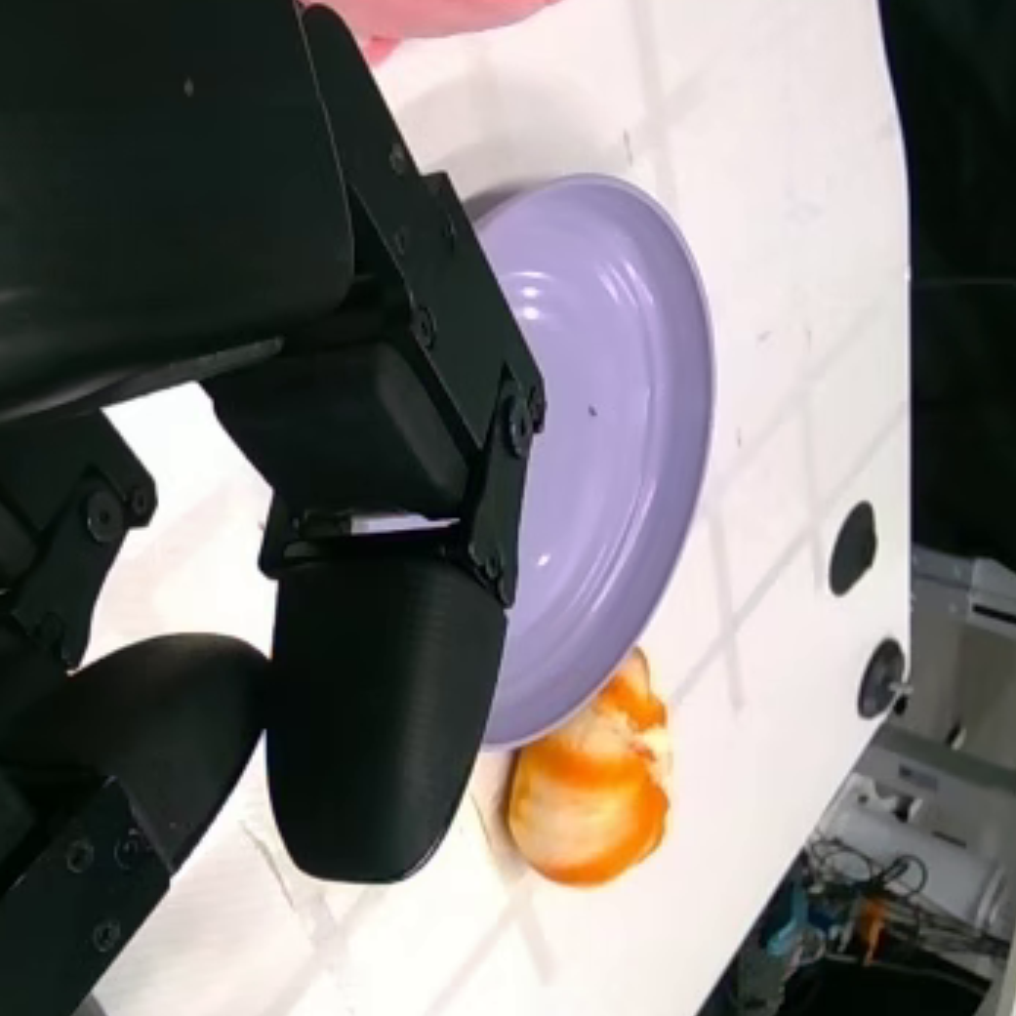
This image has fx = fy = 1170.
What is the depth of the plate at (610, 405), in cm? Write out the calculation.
Physical size: about 19.2 cm
Edges: (594, 176), (600, 683)
Size in the image = sqrt((600 - 594)^2 + (683 - 176)^2) = 507 px
Depth = focal length * physical size / size in the image = 1170 * 19.2 / 507 = 44.3 cm
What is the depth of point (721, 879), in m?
0.695
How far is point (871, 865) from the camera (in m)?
2.324
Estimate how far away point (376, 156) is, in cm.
11.3
